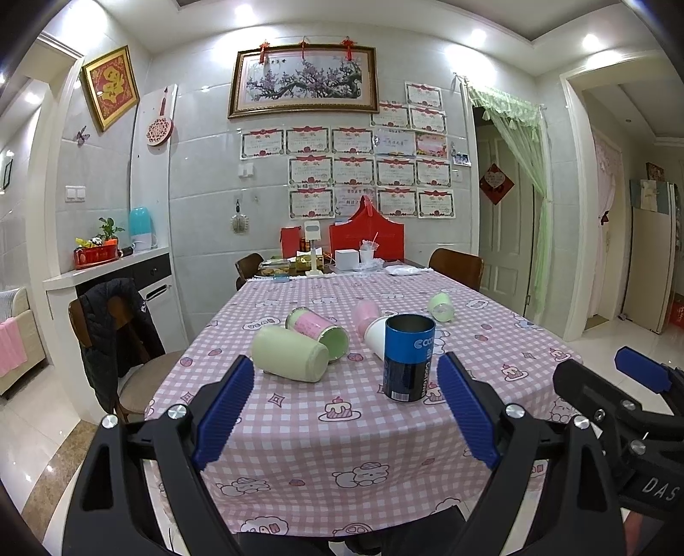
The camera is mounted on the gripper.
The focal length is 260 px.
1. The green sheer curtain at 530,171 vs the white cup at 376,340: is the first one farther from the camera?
yes
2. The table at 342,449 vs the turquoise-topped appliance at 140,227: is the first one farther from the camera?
no
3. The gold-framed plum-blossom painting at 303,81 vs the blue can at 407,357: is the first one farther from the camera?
yes
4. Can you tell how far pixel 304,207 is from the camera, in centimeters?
roughly 154.1 cm
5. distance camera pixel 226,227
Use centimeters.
roughly 150.4 cm
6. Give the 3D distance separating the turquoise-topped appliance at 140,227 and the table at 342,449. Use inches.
roughly 68.2 in
